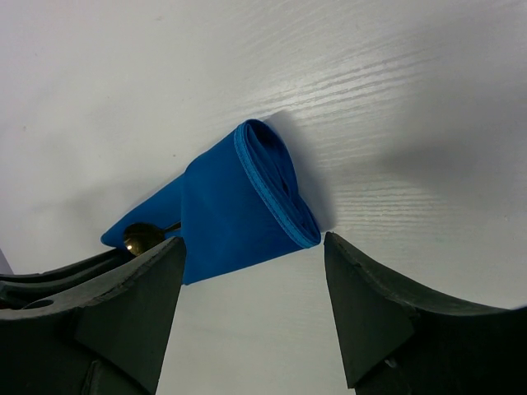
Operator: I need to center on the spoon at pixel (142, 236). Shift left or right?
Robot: left
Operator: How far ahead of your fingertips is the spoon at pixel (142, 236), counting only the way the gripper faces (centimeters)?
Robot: 8.6 centimeters
